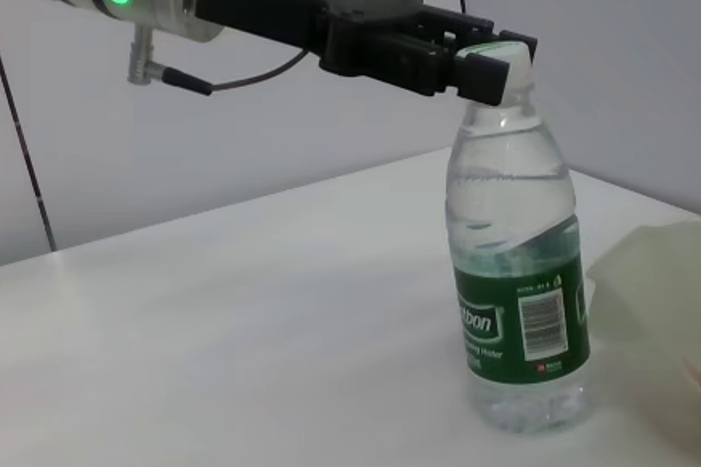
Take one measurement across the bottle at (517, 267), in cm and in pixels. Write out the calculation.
True size ≈ 18.0 cm
Endpoints: (492, 44), (536, 432)
Size in the image = √((536 - 492)² + (432 - 44)²) = 390 px
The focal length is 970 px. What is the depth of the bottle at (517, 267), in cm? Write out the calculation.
Depth = focal length × true size / size in the image = 970 × 18.0 / 390 = 44.8 cm
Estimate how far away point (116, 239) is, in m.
0.827
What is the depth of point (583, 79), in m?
0.792
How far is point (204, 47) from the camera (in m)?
0.850
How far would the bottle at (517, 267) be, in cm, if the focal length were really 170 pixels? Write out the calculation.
Depth = focal length × true size / size in the image = 170 × 18.0 / 390 = 7.8 cm
